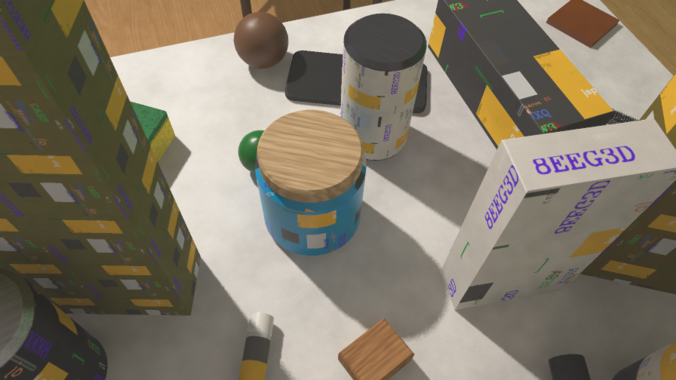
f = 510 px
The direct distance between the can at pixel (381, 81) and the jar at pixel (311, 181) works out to one hundred three millimetres.
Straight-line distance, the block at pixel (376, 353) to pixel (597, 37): four hundred fifty-one millimetres.
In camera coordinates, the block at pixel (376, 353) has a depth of three hundred sixty-seven millimetres.
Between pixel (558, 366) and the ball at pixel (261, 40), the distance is three hundred eighty-seven millimetres.
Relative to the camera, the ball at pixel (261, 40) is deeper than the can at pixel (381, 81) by one hundred ten millimetres.
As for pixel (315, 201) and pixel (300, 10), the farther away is pixel (300, 10).
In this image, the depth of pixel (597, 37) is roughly five hundred eighty-one millimetres.
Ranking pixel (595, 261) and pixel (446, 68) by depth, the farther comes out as pixel (446, 68).
